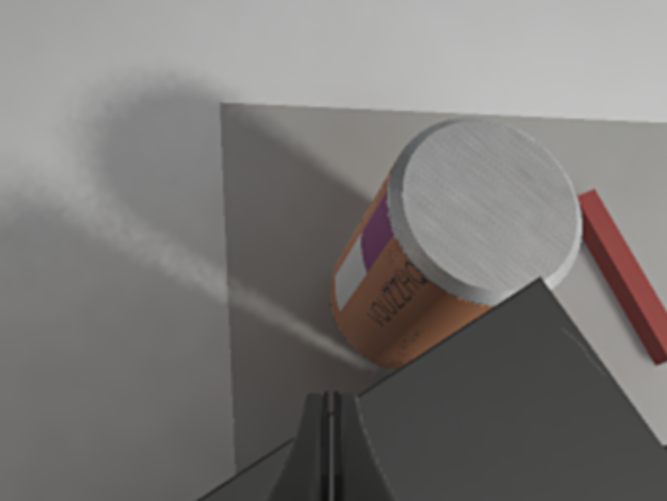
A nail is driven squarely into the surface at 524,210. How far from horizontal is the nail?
90 deg
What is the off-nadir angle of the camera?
26 deg
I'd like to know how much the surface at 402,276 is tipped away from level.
90 deg
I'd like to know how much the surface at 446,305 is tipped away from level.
90 deg
